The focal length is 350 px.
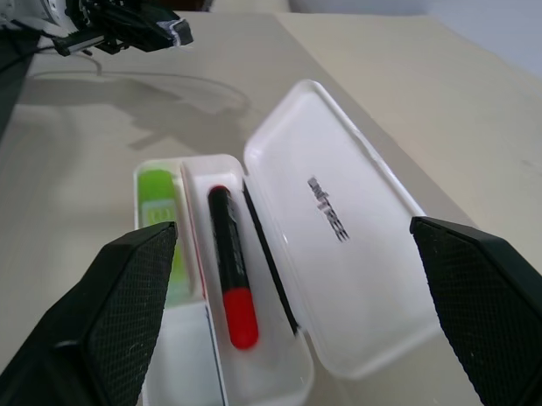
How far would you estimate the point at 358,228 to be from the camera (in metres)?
0.196

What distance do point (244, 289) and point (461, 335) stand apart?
151 millimetres

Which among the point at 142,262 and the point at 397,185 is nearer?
the point at 142,262

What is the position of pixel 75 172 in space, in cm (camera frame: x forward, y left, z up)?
(28.6, 16.4, 2.5)

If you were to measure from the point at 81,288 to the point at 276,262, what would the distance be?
186 mm

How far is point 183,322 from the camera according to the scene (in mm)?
208

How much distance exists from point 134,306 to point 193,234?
177 millimetres

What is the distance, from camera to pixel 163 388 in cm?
18.3

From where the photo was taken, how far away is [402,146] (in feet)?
1.276

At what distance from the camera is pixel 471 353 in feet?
0.238

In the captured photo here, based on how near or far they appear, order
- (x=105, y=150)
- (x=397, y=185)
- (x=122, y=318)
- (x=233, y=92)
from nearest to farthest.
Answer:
(x=122, y=318) < (x=397, y=185) < (x=105, y=150) < (x=233, y=92)

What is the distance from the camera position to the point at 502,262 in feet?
0.222

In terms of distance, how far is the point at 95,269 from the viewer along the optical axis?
67mm

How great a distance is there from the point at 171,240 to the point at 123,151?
0.807 feet

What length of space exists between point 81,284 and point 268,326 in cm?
16.7

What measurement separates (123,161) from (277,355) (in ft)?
0.693

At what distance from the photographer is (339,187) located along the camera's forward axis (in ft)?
0.704

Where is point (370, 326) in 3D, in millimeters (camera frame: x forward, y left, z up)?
(172, -50, -62)

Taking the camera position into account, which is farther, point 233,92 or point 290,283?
point 233,92

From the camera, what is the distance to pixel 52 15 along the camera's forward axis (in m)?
0.276

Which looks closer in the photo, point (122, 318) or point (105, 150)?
point (122, 318)

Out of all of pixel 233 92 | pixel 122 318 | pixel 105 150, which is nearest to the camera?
pixel 122 318

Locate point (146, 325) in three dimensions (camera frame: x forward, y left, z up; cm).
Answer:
(7.6, 2.8, -2.7)
